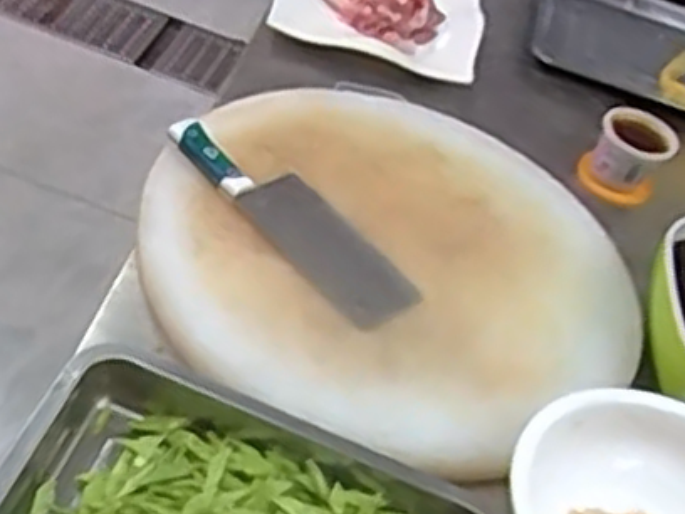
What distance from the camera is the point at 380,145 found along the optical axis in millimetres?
1089

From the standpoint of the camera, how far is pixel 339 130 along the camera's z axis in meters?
1.101

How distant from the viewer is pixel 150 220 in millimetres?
924

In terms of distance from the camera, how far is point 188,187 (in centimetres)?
95.0

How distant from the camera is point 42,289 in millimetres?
2016

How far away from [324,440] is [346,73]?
536 millimetres

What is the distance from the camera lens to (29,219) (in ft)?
7.008

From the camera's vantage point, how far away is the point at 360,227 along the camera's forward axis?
0.987 m

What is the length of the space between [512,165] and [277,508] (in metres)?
0.528

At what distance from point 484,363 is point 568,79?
541mm

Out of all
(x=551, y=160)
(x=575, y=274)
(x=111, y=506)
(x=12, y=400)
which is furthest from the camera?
(x=12, y=400)

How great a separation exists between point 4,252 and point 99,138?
37.1 cm

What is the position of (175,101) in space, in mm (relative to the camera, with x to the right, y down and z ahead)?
(-383, -356, 2387)

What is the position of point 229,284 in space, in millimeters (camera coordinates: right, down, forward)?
(-97, 23, 889)

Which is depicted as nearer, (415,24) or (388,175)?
(388,175)

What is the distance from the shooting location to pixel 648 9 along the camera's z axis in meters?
1.502

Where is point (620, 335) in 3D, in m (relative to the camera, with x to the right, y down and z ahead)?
(0.244, 0.071, 0.976)

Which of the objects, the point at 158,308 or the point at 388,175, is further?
the point at 388,175

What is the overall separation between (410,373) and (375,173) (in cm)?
25.6

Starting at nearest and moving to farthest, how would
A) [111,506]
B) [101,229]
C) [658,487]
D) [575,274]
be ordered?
[111,506], [658,487], [575,274], [101,229]

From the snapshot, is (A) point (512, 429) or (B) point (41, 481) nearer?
(B) point (41, 481)

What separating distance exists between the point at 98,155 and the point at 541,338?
1.521m

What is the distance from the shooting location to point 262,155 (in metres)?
1.040
